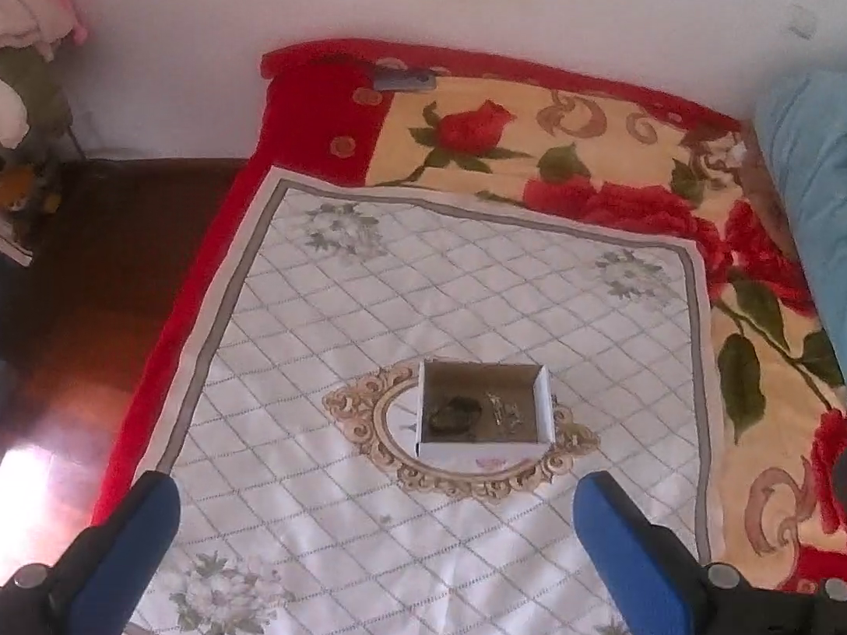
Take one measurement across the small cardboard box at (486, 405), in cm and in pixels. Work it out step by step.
Physical size ≈ 15.6 cm
Endpoints: (484, 473), (488, 363)
Size in the image = √((488 - 484)² + (473 - 363)²) = 110 px
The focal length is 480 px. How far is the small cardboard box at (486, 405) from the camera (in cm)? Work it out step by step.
Distance = focal length × physical size / size in the image = 480 × 15.6 / 110 = 68.1 cm
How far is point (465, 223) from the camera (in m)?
0.855
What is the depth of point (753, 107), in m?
0.903
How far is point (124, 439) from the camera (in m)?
0.650
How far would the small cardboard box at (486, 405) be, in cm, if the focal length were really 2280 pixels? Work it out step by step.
Distance = focal length × physical size / size in the image = 2280 × 15.6 / 110 = 323.3 cm
